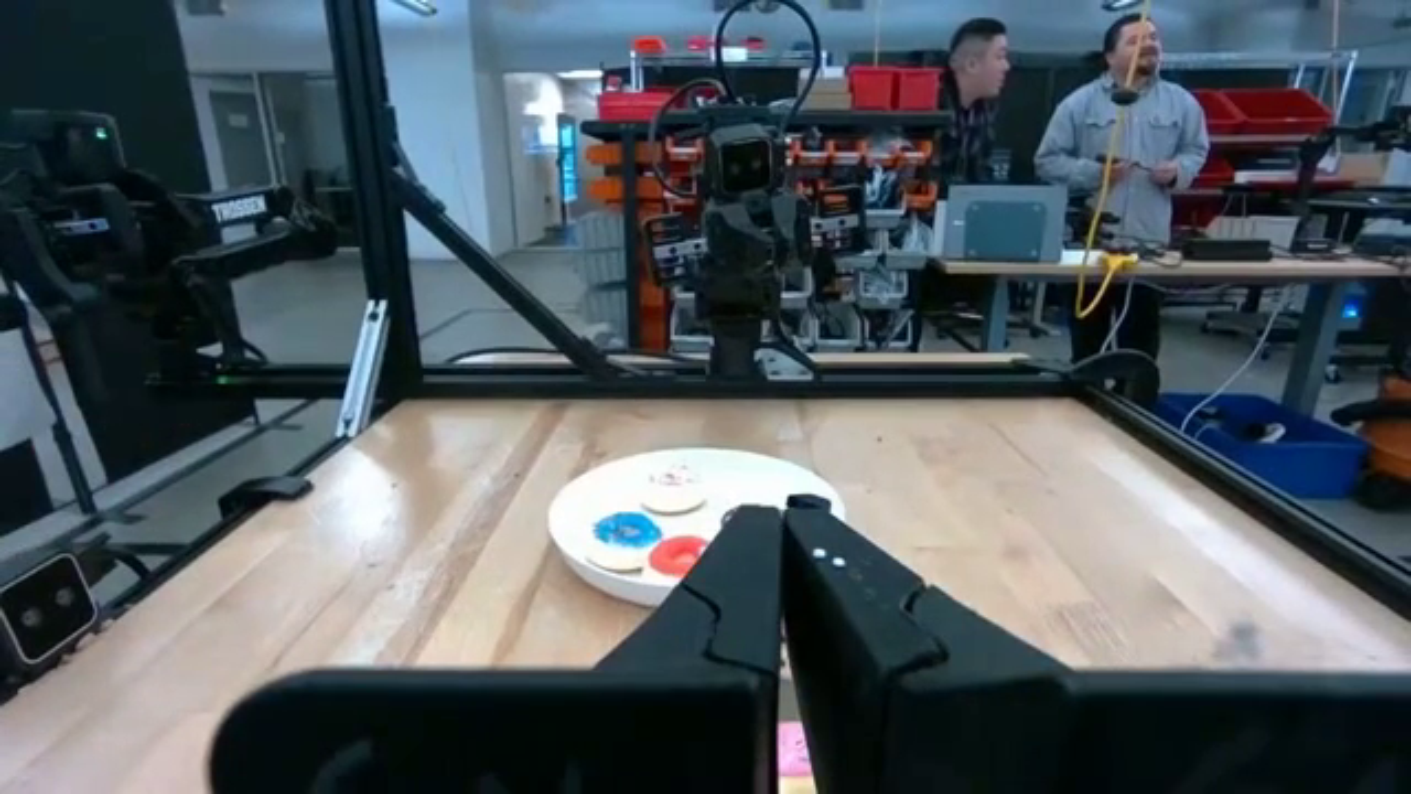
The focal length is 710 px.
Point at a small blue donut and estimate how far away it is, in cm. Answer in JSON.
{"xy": [629, 530], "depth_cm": 45.5}
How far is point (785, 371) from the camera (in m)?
0.769
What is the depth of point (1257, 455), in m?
2.294
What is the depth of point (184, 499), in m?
2.394
